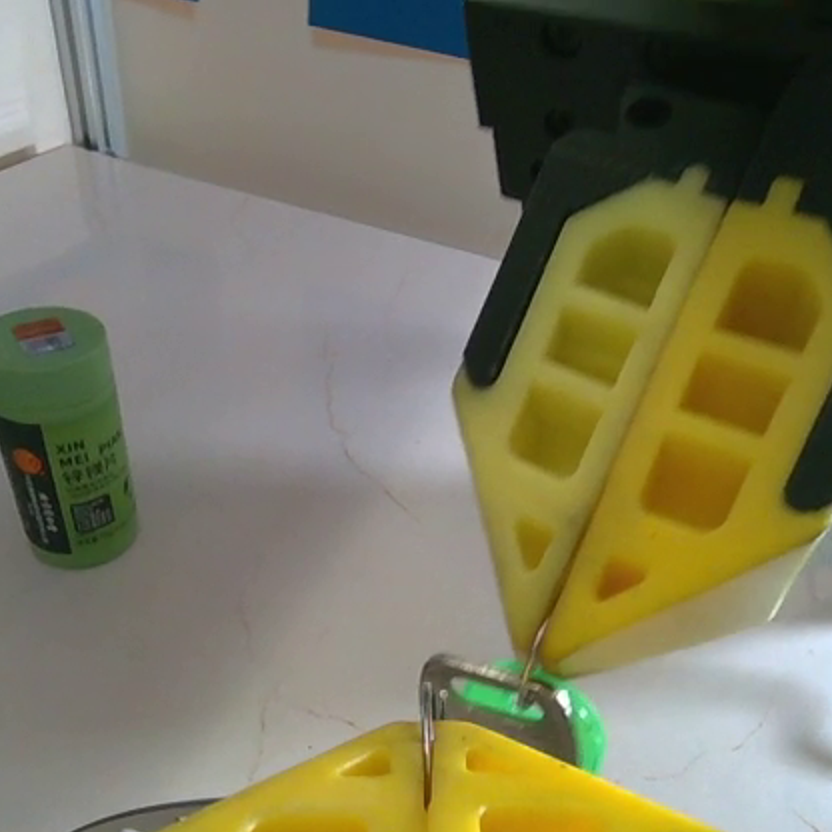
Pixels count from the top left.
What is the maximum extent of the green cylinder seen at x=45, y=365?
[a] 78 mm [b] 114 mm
[b]
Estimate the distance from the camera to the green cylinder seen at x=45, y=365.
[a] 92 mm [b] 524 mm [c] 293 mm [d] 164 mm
[c]
